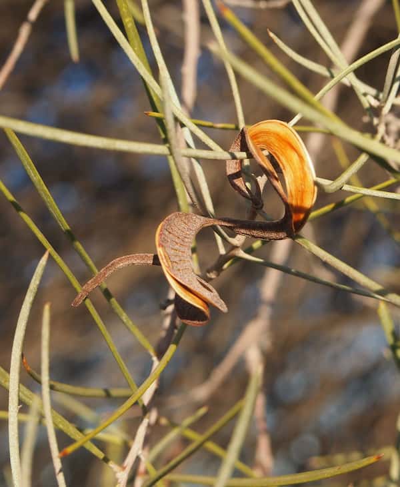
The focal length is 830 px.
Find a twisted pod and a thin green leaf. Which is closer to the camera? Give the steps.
Twisted pod: pixel (192, 224), depth ≈ 15.1 cm
Thin green leaf: pixel (73, 236), depth ≈ 17.3 cm
Comparison: 15.1 < 17.3
Closer: twisted pod
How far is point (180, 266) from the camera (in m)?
0.147
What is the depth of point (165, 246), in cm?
14.6
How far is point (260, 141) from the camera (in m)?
0.146
